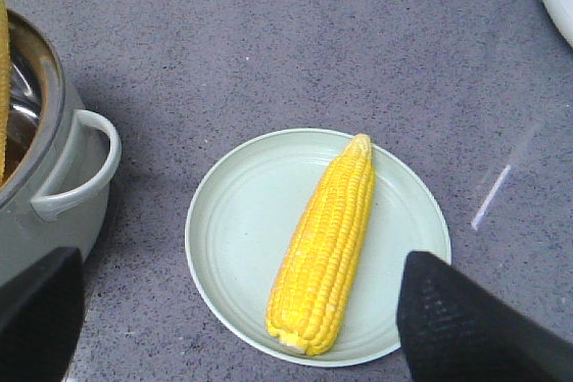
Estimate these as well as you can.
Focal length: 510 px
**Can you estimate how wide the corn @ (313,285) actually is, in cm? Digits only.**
4.7

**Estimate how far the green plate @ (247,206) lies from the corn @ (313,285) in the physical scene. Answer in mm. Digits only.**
102

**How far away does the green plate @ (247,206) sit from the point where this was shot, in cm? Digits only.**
41.4

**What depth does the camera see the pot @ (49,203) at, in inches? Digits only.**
11.3

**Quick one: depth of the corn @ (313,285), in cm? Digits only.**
33.3

